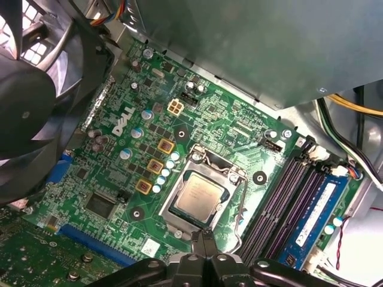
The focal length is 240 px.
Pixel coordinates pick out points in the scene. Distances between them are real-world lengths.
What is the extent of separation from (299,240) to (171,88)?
0.16m

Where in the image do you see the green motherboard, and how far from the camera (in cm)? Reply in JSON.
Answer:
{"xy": [120, 155], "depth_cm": 18.5}

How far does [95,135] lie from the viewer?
0.18 meters

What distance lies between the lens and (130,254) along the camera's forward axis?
19.5 centimetres

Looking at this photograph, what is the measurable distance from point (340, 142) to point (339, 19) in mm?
144

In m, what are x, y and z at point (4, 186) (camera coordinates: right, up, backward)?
(-0.092, -0.020, -0.115)

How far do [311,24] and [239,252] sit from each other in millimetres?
172

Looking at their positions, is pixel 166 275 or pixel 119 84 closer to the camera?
pixel 166 275

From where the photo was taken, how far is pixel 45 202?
0.19m

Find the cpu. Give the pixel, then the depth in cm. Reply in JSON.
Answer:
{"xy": [198, 196], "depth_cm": 19.0}

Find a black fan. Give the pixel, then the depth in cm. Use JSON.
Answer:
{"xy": [30, 102], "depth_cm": 9.3}

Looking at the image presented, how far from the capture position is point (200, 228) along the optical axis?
0.19 m

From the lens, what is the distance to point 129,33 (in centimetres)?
17.7

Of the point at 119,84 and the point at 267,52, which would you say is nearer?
the point at 267,52

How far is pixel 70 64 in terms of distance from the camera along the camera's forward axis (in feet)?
0.42

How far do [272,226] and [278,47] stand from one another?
0.14 m

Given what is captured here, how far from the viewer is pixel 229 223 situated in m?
0.20

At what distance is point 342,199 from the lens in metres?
0.20

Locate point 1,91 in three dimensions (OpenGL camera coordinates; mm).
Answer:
(-65, 19, -80)

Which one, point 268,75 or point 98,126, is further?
point 98,126

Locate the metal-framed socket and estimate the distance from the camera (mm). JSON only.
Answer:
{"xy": [187, 176], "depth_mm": 191}
